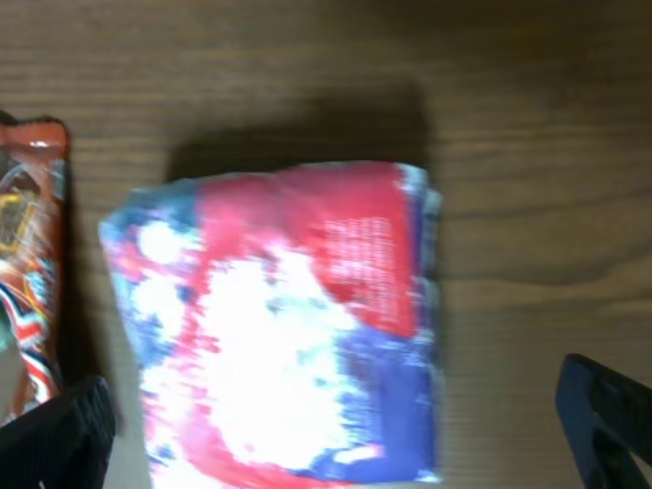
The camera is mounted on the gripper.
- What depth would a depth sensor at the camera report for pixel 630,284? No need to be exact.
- roughly 21 centimetres
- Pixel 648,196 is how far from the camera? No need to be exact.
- roughly 21 centimetres
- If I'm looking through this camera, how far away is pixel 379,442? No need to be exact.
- roughly 17 centimetres
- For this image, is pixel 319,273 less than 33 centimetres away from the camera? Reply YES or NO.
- YES
